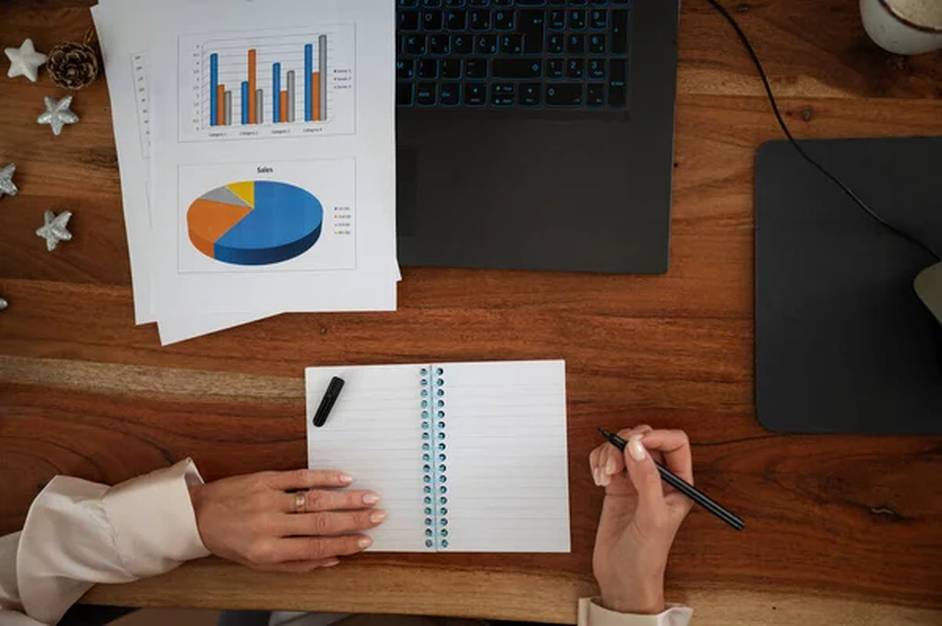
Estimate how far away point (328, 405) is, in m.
0.844
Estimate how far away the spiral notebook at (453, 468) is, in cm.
83.2
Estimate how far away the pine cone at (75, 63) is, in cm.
87.5
